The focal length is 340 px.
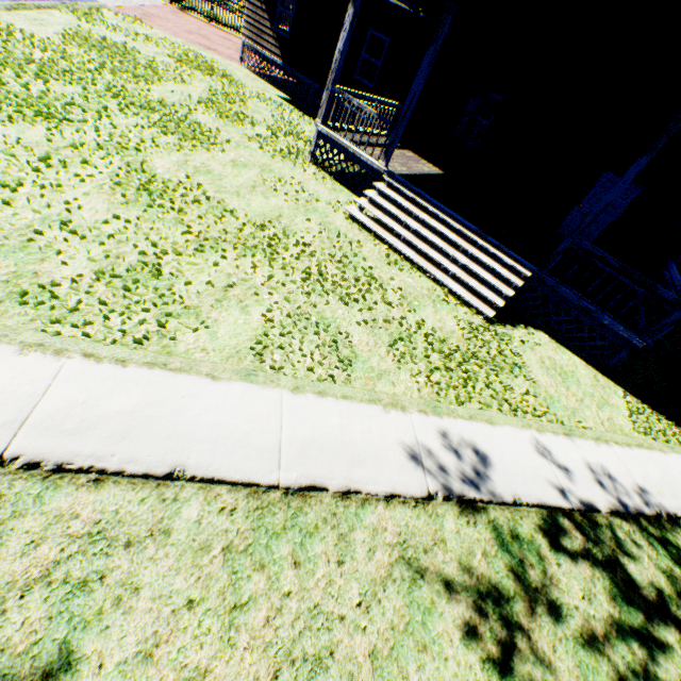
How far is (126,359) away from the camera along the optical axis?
12.1ft

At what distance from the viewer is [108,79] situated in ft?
30.8

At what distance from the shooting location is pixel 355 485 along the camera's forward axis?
365 centimetres

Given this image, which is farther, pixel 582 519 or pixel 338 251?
pixel 338 251

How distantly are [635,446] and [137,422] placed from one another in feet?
25.9

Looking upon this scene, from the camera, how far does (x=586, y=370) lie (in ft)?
25.4

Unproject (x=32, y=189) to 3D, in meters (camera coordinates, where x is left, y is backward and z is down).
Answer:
(4.66, -5.15, -2.28)

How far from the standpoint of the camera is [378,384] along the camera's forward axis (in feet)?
16.3

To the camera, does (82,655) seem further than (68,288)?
No

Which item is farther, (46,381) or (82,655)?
(46,381)

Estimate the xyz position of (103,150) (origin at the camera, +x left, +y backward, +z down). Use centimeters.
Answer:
(462, -665, -371)

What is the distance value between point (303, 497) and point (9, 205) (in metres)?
5.62

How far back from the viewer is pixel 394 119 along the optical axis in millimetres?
13523

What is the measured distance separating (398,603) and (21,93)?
36.0ft

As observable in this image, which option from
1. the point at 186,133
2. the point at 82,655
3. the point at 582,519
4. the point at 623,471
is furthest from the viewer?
the point at 186,133

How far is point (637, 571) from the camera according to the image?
421 centimetres

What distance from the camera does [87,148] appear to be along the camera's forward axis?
6523mm

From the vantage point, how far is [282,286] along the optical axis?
5754 mm

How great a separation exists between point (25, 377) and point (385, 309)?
5099 millimetres

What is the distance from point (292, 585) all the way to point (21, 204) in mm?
6081

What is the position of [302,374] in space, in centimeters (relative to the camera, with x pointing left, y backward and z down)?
(51, -459, 45)

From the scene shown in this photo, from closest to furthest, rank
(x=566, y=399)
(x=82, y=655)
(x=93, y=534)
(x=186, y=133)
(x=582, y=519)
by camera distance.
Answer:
(x=82, y=655) < (x=93, y=534) < (x=582, y=519) < (x=566, y=399) < (x=186, y=133)

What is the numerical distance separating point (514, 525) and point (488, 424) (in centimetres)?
144
